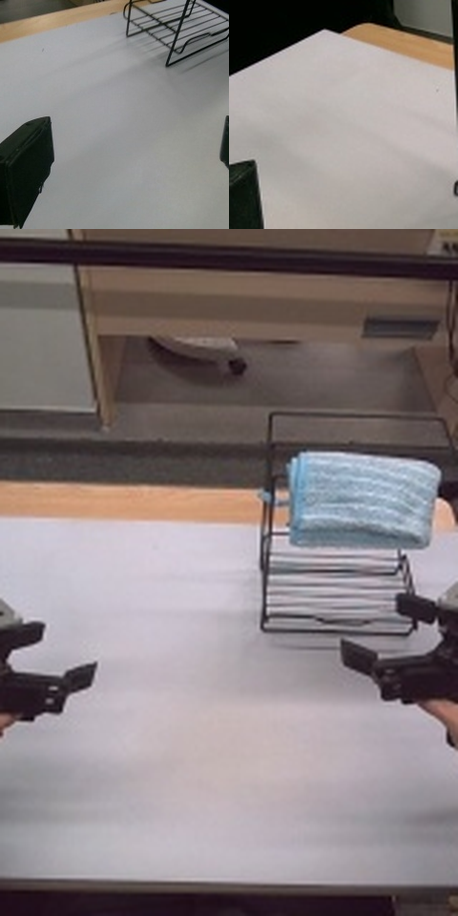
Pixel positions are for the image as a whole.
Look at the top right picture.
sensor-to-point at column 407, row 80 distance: 515 mm
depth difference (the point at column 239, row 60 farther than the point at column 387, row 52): 874 mm
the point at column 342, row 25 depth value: 1717 mm
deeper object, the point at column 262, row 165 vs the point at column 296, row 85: The point at column 296, row 85
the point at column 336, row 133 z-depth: 451 mm
